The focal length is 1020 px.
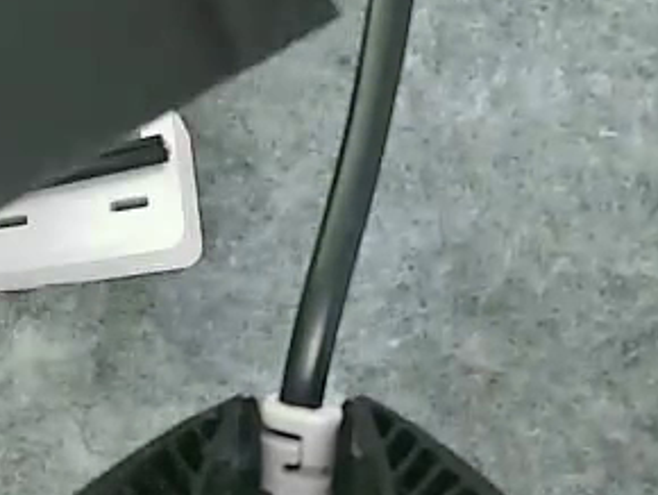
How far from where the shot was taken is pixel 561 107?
205mm

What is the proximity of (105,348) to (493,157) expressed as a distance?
85 mm

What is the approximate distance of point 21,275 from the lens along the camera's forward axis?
190mm

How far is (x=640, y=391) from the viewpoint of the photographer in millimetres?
194

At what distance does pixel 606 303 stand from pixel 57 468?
0.110 metres

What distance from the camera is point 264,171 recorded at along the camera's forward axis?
0.205 meters

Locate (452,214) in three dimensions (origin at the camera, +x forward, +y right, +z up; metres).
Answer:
(0.202, 0.025, 0.007)

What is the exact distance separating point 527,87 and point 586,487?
8.0 cm

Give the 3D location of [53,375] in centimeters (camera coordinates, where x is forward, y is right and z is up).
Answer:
(20.0, -5.3, -2.5)

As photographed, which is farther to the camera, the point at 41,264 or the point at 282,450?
the point at 41,264

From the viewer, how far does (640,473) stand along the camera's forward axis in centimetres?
19.2

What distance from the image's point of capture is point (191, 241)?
192mm

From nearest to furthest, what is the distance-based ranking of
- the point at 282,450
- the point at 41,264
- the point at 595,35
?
the point at 282,450
the point at 41,264
the point at 595,35

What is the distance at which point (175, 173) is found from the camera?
0.188 meters

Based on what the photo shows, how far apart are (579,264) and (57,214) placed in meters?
0.099

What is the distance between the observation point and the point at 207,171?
206mm

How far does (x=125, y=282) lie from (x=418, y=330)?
5.8 centimetres

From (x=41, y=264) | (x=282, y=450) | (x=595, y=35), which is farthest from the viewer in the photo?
(x=595, y=35)

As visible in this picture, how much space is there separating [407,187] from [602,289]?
43mm

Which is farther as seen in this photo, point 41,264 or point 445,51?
point 445,51

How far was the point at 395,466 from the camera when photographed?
0.121m

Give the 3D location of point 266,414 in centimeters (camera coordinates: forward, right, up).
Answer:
(13.6, -0.8, -2.2)

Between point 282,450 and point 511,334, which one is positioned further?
point 511,334
